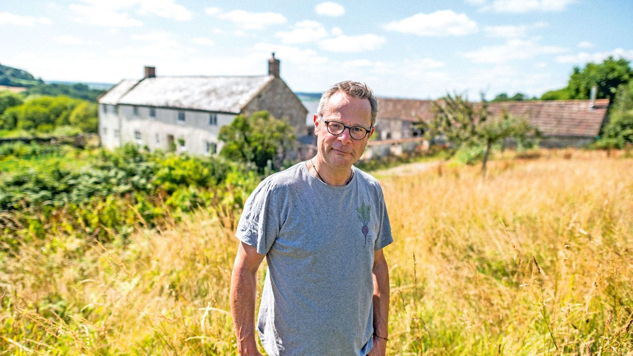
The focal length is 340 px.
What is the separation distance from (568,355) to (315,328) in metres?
1.71

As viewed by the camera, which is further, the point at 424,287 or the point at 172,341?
the point at 424,287

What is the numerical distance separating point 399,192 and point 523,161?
15.0m

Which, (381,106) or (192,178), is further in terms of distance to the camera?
(381,106)

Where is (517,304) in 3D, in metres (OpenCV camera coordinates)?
(1.70, 1.07, 2.84)

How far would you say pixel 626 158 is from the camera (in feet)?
41.8

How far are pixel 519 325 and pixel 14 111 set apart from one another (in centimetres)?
5232

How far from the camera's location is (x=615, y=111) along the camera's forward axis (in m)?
20.9

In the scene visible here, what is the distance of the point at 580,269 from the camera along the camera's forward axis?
2.76m

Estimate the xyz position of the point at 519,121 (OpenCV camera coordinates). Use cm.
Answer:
(794, -220, 1318)

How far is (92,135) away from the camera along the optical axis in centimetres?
3553

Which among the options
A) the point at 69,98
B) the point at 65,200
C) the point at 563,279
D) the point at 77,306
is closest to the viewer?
the point at 563,279

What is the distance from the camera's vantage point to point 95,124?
126 ft

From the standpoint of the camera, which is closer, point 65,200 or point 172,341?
point 172,341

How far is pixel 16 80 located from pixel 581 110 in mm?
36414

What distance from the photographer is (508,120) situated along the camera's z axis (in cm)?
1298

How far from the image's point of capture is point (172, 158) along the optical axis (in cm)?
698

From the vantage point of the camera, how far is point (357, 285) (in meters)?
1.65

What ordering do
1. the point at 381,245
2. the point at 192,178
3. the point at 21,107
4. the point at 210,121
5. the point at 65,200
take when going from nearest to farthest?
the point at 381,245
the point at 65,200
the point at 192,178
the point at 210,121
the point at 21,107

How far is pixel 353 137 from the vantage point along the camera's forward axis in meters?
1.57

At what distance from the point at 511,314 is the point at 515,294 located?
35 centimetres

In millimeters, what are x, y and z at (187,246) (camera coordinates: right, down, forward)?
(-1375, 733, 3574)

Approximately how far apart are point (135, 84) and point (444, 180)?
3301 cm
